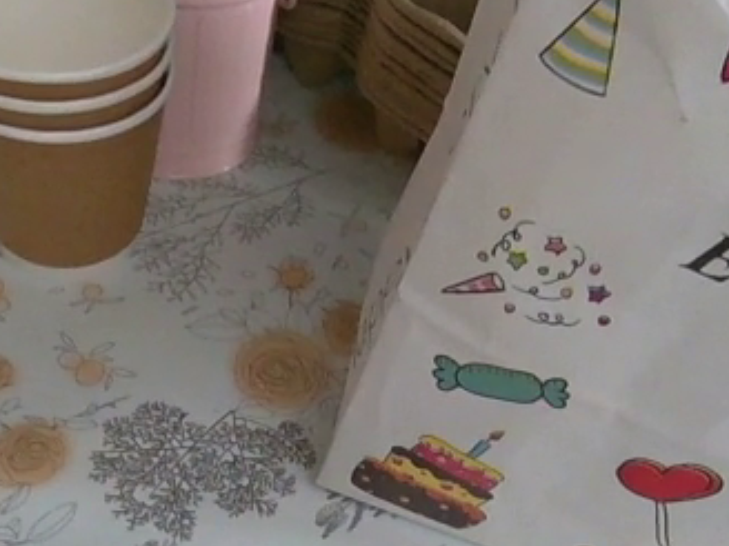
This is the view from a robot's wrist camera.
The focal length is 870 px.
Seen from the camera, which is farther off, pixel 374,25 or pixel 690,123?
Pixel 374,25, it's more distant.

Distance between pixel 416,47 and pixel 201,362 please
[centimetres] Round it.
Just about 17 cm.

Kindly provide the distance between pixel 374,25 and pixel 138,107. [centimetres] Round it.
The distance is about 14 cm.

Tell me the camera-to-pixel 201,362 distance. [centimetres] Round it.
Close to 36 cm.

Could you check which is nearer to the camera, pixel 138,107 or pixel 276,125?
The nearer one is pixel 138,107.

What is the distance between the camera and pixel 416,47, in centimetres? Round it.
Pixel 416,47 sits about 40 cm away.

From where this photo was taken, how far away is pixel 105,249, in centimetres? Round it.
The depth is 37 cm.

